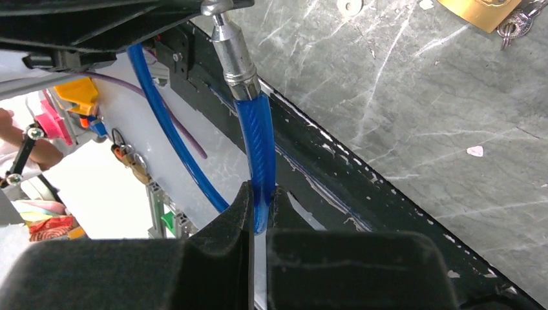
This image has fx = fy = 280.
How far away from the viewer does the spot at (x=152, y=50) sit (cm)? A rough figure will do.
Around 42 cm.
i need the depth for the spot at (x=190, y=33)
[cm] A rough figure will do.
Around 35 cm.
Which has the larger distance to the camera, the spot at (x=296, y=57) or the spot at (x=240, y=245)?
The spot at (x=296, y=57), I'd say.
What's the camera's distance to the spot at (x=452, y=89) (cm)? A rough figure will do.
Looks like 19 cm.
What's the camera's distance to the spot at (x=493, y=113) (cm)? A rough figure will do.
Depth: 18 cm.
What's the camera's distance to the spot at (x=464, y=101) (cm)? A rough figure will do.
Approximately 19 cm.
